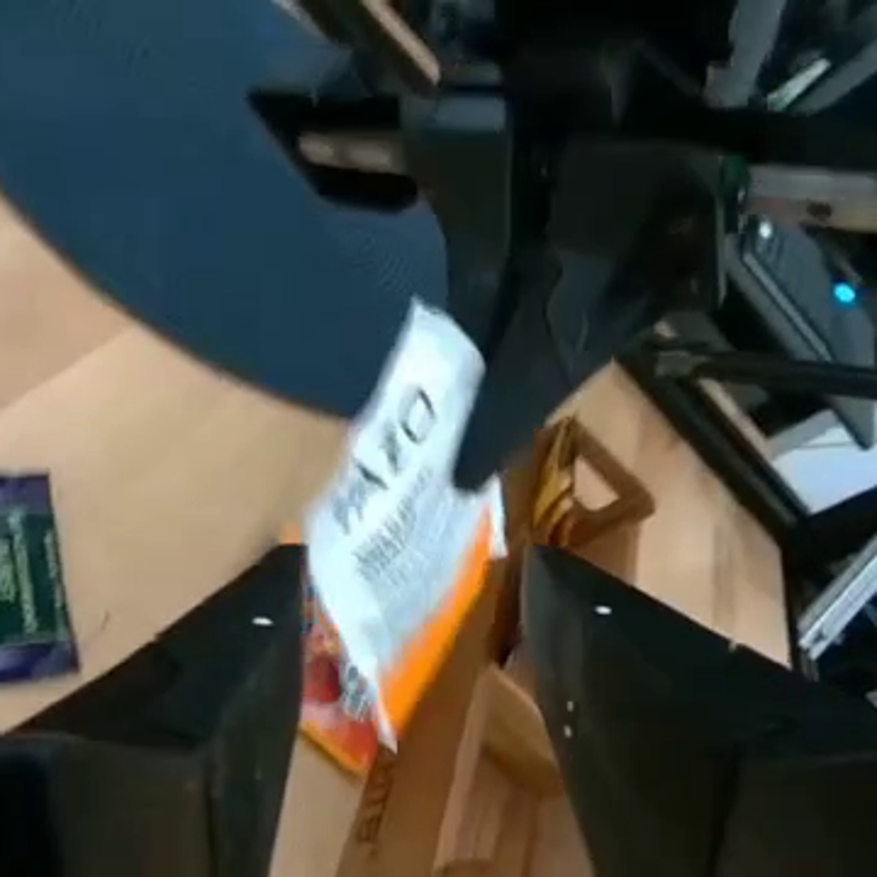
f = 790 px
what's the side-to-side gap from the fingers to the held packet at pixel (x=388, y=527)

left by 2mm

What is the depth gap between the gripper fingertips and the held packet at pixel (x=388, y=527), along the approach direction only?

about 42mm

